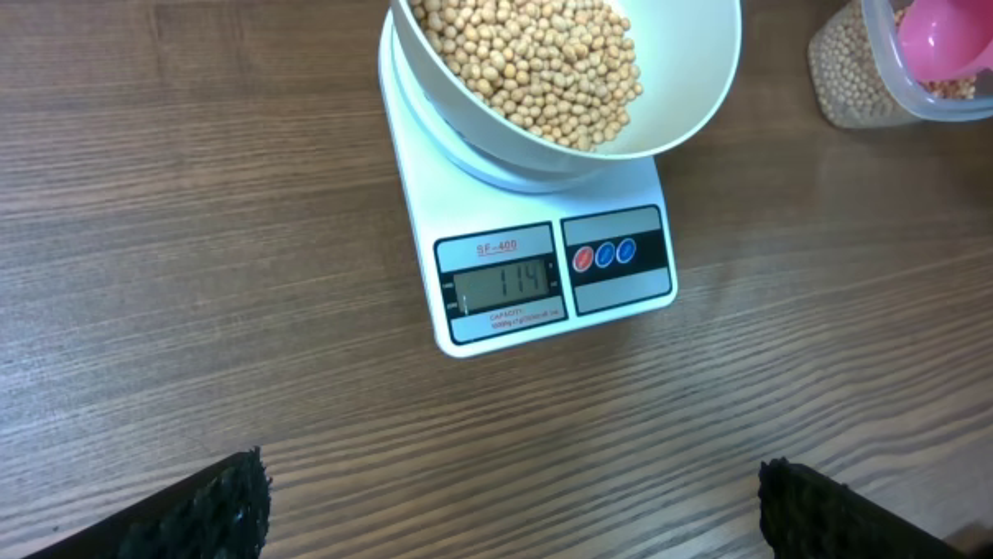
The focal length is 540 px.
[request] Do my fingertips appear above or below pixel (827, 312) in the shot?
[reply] below
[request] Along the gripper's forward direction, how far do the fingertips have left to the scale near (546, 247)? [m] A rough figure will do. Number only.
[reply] 0.20
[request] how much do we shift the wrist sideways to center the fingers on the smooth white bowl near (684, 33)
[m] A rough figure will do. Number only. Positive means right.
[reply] +0.08
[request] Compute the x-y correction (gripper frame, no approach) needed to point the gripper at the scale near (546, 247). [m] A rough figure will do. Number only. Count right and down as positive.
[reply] (+0.01, +0.03)
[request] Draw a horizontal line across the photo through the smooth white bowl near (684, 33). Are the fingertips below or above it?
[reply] below
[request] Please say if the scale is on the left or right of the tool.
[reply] right
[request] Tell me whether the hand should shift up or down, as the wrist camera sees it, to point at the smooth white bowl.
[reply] up
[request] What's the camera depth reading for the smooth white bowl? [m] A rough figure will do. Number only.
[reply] 0.28
